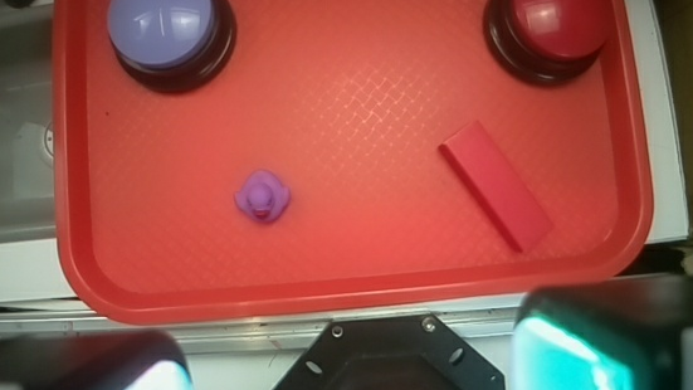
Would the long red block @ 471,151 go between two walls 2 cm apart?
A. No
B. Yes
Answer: A
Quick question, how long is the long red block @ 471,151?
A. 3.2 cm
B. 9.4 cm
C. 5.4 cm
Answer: B
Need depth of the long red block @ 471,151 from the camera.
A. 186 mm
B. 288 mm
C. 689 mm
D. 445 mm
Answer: B
